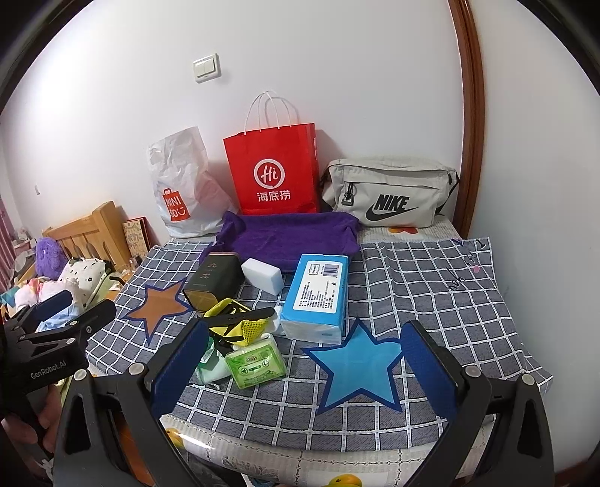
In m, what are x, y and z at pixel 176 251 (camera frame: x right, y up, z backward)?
(-0.376, 0.009, -0.605)

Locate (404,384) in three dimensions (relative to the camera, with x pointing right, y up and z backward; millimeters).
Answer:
(138, -180, -262)

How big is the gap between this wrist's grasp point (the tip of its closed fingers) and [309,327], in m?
0.21

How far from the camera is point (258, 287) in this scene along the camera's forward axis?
0.45 meters

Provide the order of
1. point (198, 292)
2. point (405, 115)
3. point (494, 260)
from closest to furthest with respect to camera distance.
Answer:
point (198, 292) → point (494, 260) → point (405, 115)

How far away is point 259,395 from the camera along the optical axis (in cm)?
28.1

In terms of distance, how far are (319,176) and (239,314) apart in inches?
18.87

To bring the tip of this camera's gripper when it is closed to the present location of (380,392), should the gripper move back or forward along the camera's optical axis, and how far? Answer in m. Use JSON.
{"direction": "forward", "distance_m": 0.130}

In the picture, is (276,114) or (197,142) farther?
(276,114)

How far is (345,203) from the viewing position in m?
0.60

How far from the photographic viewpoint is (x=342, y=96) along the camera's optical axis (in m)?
0.54

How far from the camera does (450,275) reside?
42.2 cm

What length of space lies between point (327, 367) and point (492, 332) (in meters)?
0.30

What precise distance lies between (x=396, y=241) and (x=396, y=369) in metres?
0.35

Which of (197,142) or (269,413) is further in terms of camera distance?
(197,142)

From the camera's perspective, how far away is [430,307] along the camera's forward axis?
0.37 m

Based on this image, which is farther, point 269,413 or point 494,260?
point 494,260

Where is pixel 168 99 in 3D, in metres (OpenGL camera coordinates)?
(-0.470, 0.536, -0.558)

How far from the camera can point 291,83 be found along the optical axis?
1.734 ft

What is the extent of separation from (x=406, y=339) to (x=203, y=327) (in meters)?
0.10

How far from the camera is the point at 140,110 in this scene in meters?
0.57

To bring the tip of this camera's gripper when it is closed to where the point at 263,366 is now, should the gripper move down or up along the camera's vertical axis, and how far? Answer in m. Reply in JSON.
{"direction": "down", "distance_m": 0.116}

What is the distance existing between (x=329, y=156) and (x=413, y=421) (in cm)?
67.7

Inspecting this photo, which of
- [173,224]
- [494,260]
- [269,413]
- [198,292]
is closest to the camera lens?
[269,413]

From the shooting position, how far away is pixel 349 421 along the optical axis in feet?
0.76

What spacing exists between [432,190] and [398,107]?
268 millimetres

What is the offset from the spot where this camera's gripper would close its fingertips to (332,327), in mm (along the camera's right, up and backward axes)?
(38, -67, -184)
